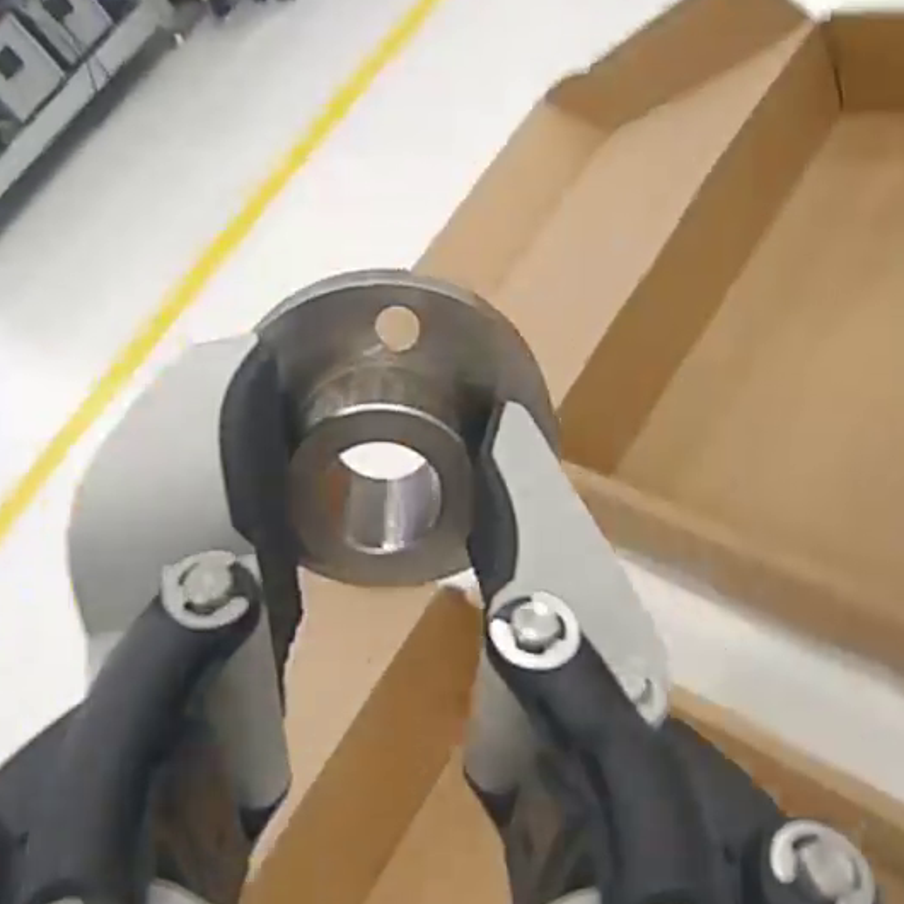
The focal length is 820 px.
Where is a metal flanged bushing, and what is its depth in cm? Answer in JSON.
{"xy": [393, 370], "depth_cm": 13.0}
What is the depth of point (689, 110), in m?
0.530
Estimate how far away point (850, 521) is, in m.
0.366
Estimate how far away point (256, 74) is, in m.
2.686
